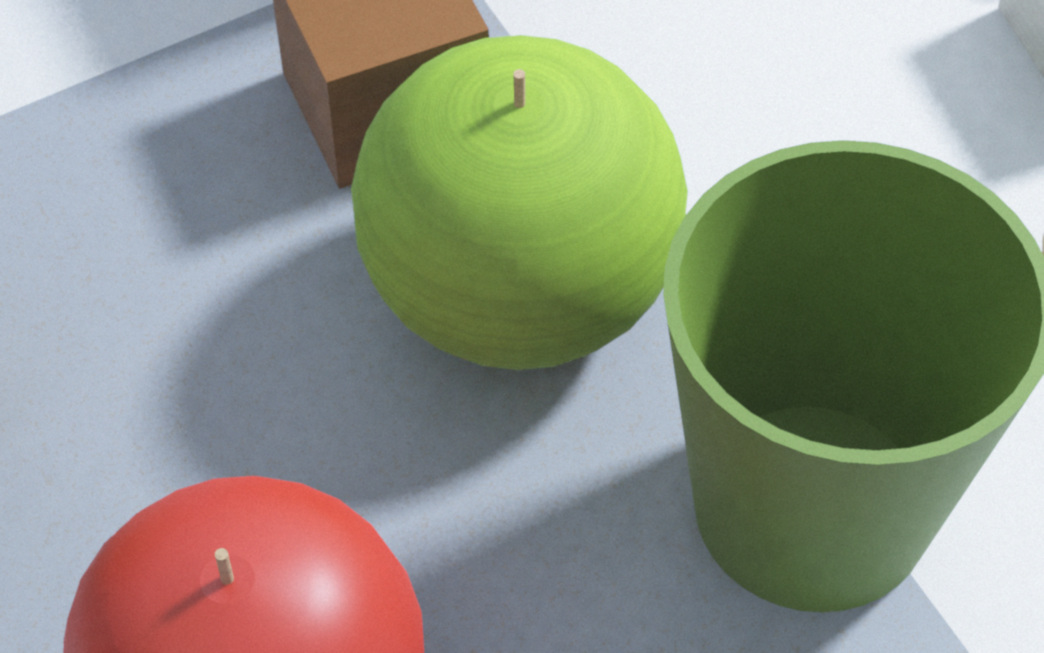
the surface at (690, 345) distance from lens = 43 centimeters
true distance the surface at (557, 115) to the cup located at (847, 355) = 9 centimeters
the surface at (374, 141) distance from lens = 50 centimeters
the cup located at (847, 355) camera depth = 51 centimeters
the surface at (514, 59) camera range = 50 centimeters
far object the surface at (1037, 233) vs the surface at (976, 215) = the surface at (1037, 233)
